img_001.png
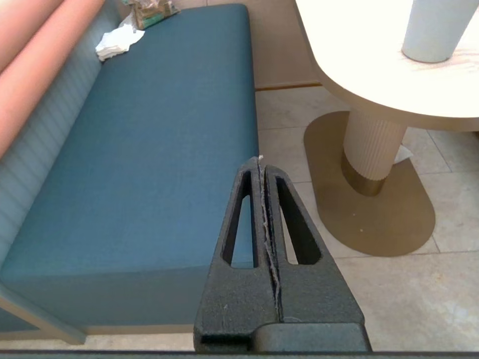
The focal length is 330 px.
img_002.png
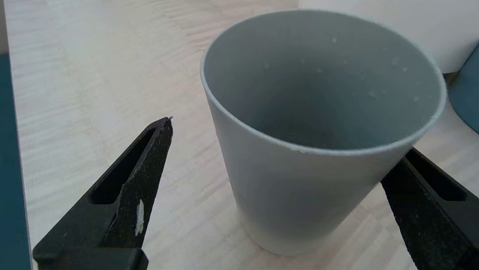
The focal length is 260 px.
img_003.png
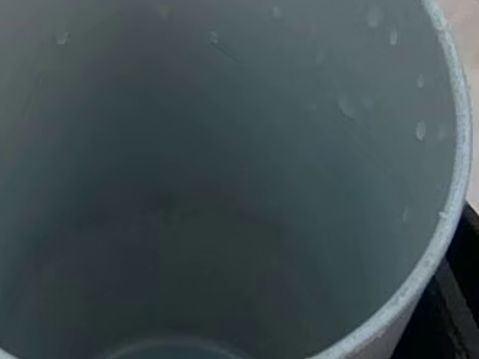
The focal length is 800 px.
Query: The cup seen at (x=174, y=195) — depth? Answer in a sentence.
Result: Measured from the camera, the cup seen at (x=174, y=195) is 14.8 cm away.
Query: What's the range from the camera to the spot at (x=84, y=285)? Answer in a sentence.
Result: The spot at (x=84, y=285) sits 15.7 cm from the camera.
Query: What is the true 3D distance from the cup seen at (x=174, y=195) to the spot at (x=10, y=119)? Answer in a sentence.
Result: The cup seen at (x=174, y=195) and the spot at (x=10, y=119) sit about 4.1 cm from each other.
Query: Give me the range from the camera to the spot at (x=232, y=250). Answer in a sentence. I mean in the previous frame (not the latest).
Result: The distance between the camera and the spot at (x=232, y=250) comes out to 15.3 cm.
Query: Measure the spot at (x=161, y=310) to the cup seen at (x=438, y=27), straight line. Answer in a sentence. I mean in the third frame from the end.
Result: The distance of the spot at (x=161, y=310) from the cup seen at (x=438, y=27) is about 69.6 cm.
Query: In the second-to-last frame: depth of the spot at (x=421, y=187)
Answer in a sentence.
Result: The spot at (x=421, y=187) is at a depth of 7.9 cm.
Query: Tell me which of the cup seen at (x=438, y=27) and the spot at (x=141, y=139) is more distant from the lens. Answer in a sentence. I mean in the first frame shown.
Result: As for the cup seen at (x=438, y=27) and the spot at (x=141, y=139), the farther away is the spot at (x=141, y=139).
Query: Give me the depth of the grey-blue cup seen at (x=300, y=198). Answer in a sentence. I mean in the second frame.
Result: The camera sees the grey-blue cup seen at (x=300, y=198) at a depth of 7.8 cm.
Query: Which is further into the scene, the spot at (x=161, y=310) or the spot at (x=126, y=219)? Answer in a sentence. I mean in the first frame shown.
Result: Between the spot at (x=161, y=310) and the spot at (x=126, y=219), the one lying at greater depth is the spot at (x=161, y=310).
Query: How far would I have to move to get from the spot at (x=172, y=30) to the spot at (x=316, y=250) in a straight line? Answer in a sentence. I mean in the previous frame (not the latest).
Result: The spot at (x=172, y=30) and the spot at (x=316, y=250) are 30.7 cm apart.
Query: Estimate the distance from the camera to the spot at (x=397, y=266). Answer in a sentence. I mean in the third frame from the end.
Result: The estimated depth of the spot at (x=397, y=266) from the camera is 103.8 cm.
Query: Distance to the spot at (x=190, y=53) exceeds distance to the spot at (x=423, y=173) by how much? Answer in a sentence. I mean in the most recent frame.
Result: The depth gap between the spot at (x=423, y=173) and the farther spot at (x=190, y=53) is 2.5 cm.
